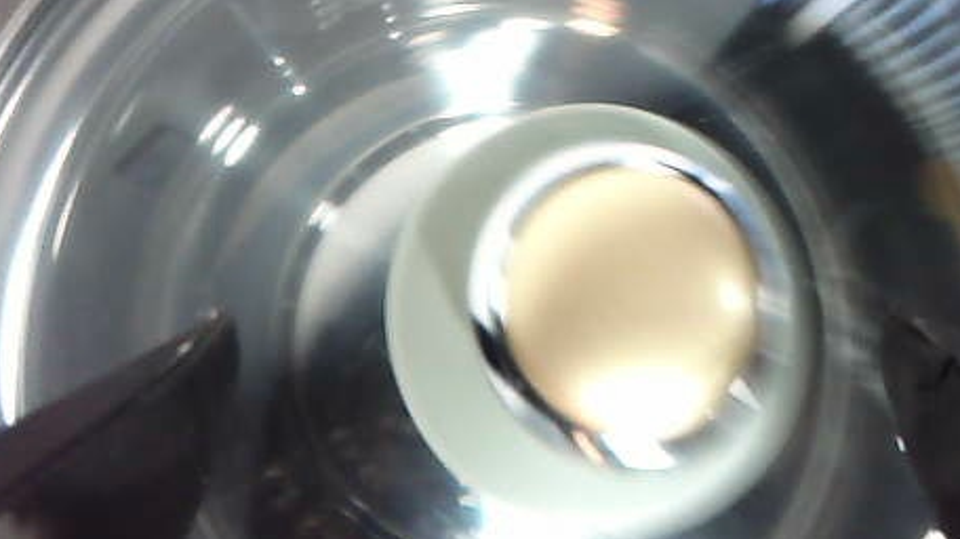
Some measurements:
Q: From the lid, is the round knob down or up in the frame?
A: down
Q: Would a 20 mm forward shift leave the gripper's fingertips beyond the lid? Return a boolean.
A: false
